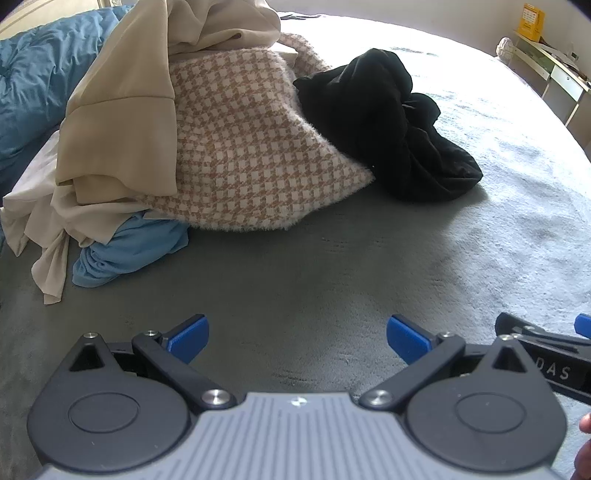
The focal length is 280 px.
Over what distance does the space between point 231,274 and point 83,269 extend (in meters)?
0.187

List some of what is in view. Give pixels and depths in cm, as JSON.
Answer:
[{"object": "grey bed cover", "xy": [332, 281], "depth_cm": 28.4}, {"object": "brown-and-white houndstooth knit", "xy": [255, 148], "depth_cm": 24.8}]

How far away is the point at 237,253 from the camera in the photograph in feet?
1.003

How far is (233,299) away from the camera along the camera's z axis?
0.281 metres

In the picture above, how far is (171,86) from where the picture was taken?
188 millimetres

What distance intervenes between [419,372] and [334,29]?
1.062m

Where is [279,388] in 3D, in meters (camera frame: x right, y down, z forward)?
(-0.018, 0.127, 0.234)

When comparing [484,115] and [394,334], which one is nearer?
[394,334]

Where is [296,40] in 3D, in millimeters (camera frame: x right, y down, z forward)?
(-3, -300, 302)

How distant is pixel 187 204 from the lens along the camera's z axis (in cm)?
25.3

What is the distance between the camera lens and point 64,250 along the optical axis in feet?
0.910

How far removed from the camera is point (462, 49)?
727 mm

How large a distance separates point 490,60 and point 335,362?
4.194ft

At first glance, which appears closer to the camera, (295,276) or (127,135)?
(127,135)

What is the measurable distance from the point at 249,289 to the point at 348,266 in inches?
4.25

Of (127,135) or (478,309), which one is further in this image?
(478,309)

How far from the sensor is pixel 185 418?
0.049 meters

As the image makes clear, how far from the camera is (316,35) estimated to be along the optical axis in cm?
67.7
